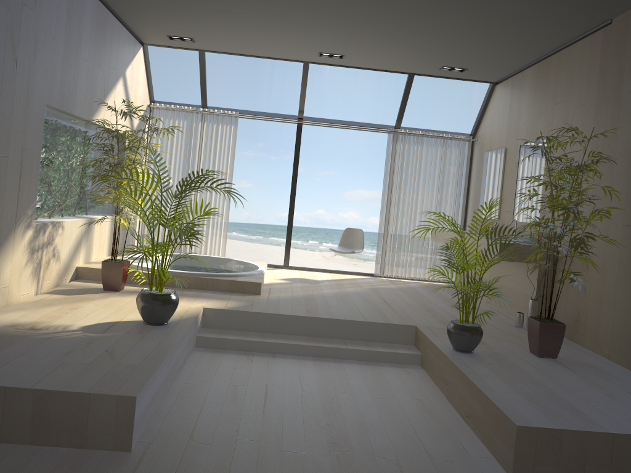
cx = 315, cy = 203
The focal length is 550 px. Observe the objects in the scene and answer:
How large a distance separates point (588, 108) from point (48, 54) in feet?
15.0

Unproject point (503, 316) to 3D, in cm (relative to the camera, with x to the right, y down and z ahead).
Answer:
(192, 115, 557)

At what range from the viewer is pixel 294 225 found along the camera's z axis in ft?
58.8

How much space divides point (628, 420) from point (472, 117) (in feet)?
50.3

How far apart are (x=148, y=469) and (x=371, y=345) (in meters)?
2.47

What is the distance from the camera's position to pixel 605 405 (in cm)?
309

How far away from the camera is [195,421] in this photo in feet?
9.74

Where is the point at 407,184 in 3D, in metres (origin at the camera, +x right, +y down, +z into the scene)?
(1.27, -0.27, 7.59)

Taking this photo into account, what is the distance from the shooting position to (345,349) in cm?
442

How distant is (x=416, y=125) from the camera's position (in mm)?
17693

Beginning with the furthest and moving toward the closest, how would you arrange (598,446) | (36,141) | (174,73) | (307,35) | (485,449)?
1. (174,73)
2. (307,35)
3. (36,141)
4. (485,449)
5. (598,446)

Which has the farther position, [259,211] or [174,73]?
[259,211]

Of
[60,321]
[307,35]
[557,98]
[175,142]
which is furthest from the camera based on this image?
[175,142]

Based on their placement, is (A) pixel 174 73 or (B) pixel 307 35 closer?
(B) pixel 307 35

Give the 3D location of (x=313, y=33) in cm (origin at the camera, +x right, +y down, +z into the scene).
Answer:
(-2, -180, 578)

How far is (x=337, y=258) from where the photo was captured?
1796cm

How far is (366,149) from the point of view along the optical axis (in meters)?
17.9

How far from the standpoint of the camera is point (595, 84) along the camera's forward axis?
4745 millimetres

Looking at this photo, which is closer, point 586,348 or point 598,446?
point 598,446

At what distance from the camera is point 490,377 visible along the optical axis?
3.40 meters

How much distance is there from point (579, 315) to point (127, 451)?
12.4ft

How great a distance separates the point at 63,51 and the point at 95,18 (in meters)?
0.81

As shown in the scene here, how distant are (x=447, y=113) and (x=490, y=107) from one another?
34.7 feet
